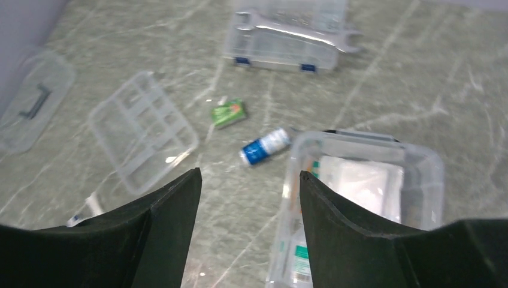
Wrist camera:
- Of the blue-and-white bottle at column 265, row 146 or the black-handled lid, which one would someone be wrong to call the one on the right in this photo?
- The black-handled lid
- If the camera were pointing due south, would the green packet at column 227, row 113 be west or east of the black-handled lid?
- West
